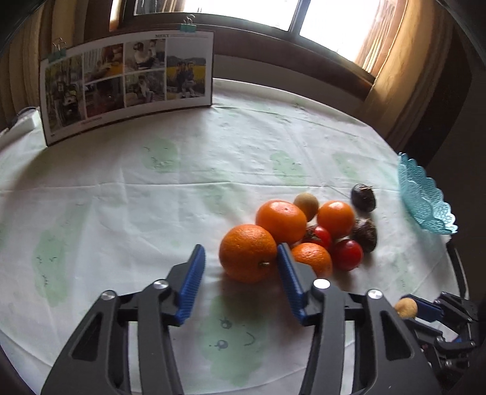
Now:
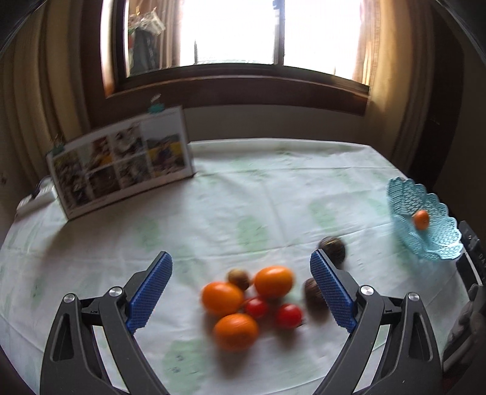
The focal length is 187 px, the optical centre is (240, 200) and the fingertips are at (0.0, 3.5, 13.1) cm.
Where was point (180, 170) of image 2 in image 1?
[196, 97]
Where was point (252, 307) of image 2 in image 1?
[322, 236]
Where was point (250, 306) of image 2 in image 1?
[319, 235]
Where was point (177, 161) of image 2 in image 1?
[196, 87]
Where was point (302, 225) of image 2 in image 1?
[332, 171]
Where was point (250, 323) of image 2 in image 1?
[325, 255]
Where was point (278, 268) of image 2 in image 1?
[339, 201]
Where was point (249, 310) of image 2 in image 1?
[319, 239]
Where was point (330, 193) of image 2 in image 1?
[348, 151]
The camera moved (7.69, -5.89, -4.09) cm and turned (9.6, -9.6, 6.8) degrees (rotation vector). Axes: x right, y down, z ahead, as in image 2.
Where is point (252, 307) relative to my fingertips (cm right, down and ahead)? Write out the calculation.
In image 1: (322, 236)
Lens distortion: large, but it has little effect on this depth
With the camera's turn undone = (322, 236) rotated by (-9.6, 9.6, -6.8) degrees = (374, 262)
Disparity in x = 374 − 252 = 122 px
Pixels from centre = 374 − 240 = 134 px
Depth = (focal length × move right − pixels from centre × move ahead) ÷ disparity = (187 × 7.69 − 134 × (-4.09)) ÷ 122 = (1438.03 − (-548.06)) ÷ 122 = 1986.09 ÷ 122 = 16.3 cm
Right of the camera ≈ 1.2 cm
Down from the camera ≈ 10.5 cm
Offset = (right, down, depth) − fingertips = (1.2, 10.5, 16.3) − (0.0, 3.5, 13.1) = (1.2, 7.0, 3.2) cm
Would the fingertips close on that exact spot? no
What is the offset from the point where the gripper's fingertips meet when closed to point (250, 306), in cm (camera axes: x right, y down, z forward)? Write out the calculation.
In image 1: (319, 235)
Lens distortion: large, but it has little effect on this depth
With the camera's turn undone = (319, 235) rotated by (-9.6, 9.6, -6.8) degrees = (370, 261)
Disparity in x = 370 − 250 = 120 px
Pixels from centre = 370 − 240 = 130 px
Depth = (focal length × move right − pixels from centre × move ahead) ÷ disparity = (187 × 7.69 − 130 × (-4.09)) ÷ 120 = (1438.03 − (-531.7)) ÷ 120 = 1969.73 ÷ 120 = 16.4 cm
Right of the camera ≈ 1.0 cm
Down from the camera ≈ 10.4 cm
Offset = (right, down, depth) − fingertips = (1.0, 10.4, 16.4) − (0.0, 3.5, 13.1) = (1.0, 6.9, 3.3) cm
Would the fingertips close on that exact spot? no
